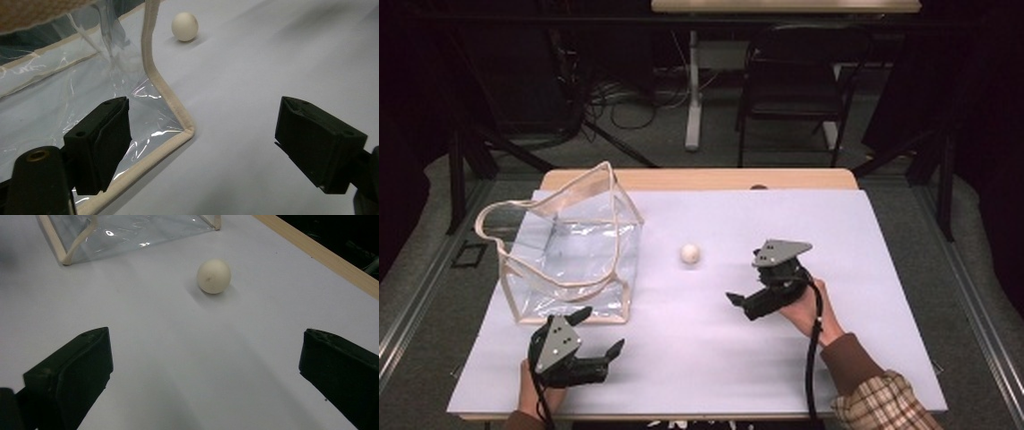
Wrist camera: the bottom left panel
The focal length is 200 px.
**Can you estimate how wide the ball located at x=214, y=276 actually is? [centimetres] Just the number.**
3.8

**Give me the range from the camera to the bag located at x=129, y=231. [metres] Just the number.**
0.301

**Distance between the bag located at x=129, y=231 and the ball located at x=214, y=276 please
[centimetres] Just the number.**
17.6

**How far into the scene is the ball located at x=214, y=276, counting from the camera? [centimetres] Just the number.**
21.1

